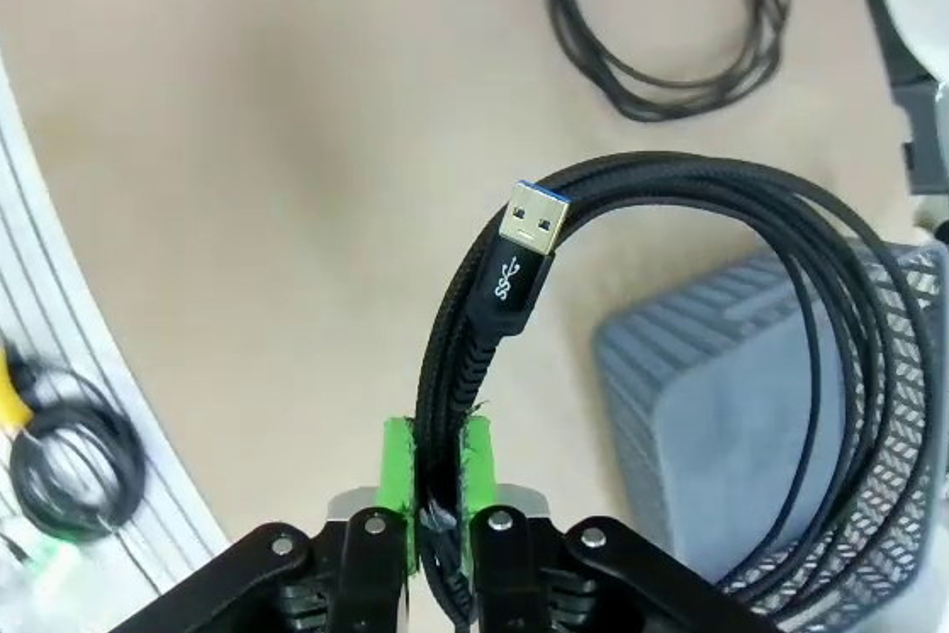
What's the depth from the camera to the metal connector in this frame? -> approximately 12.5 cm
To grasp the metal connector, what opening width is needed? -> approximately 1.2 cm
